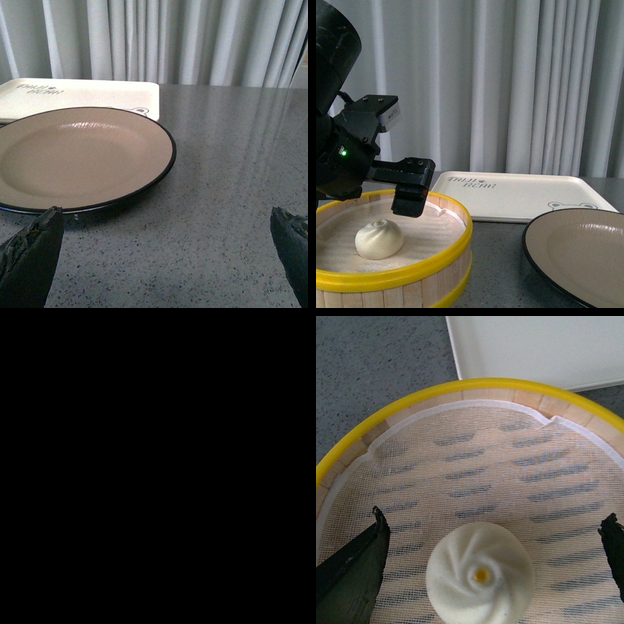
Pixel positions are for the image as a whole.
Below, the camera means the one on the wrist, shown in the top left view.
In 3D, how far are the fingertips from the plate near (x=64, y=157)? 9.6 inches
